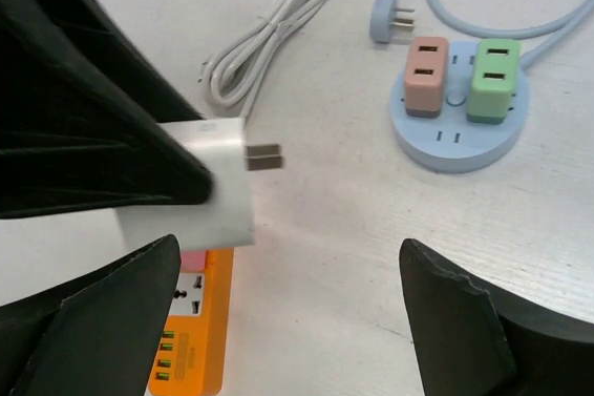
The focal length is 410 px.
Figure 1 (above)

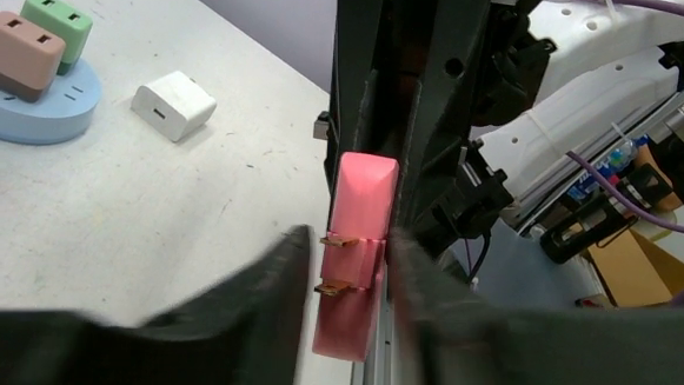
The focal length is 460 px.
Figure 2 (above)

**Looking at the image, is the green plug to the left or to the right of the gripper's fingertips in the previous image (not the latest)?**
right

